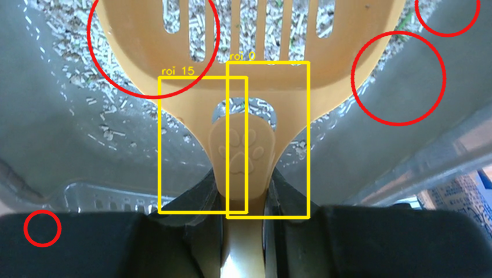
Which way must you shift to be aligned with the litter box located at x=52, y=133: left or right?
left
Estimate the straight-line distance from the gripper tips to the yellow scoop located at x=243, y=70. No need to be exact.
7 cm
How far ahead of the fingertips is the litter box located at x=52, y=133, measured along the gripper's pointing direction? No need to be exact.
4 cm
